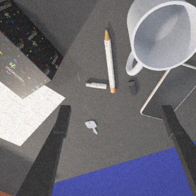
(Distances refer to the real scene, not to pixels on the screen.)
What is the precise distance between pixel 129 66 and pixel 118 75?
0.074m

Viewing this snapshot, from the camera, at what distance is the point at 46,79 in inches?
10.09

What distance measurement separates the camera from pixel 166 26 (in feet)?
0.858

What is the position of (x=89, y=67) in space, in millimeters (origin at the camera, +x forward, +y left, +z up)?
(327, 16, 63)

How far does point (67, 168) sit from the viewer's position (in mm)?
632

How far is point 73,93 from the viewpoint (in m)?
0.378

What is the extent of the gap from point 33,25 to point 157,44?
213mm

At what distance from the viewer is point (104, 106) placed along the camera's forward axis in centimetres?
39.7

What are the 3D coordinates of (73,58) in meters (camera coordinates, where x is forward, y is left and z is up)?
(0.318, 0.048, 0.078)

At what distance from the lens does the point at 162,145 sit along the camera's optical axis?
0.481m

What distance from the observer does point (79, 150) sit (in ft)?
1.767

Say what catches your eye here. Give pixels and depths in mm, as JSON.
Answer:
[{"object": "key", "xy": [91, 125], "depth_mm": 442}, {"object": "plug", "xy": [132, 88], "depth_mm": 342}, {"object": "pencil", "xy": [109, 61], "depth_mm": 304}, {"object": "phone", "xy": [172, 89], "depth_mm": 335}, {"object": "box", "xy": [9, 48], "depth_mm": 226}, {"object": "mug", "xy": [163, 34], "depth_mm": 269}]

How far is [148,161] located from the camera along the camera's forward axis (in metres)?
2.281

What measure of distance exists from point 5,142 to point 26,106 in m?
0.220
